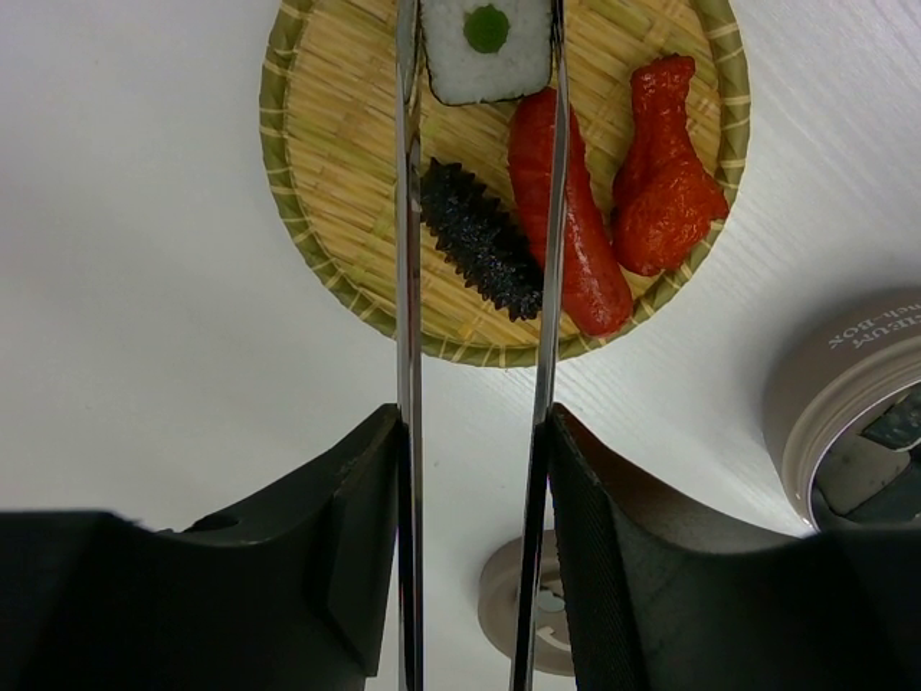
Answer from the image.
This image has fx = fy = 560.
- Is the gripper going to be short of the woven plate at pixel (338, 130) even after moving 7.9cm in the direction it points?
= Yes.
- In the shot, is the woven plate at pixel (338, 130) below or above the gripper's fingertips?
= Above.
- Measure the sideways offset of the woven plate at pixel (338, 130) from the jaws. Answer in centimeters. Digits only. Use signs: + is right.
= -5.2
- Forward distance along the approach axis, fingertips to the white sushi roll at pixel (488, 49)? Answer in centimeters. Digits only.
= 10.6
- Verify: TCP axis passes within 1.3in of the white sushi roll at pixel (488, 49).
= No.
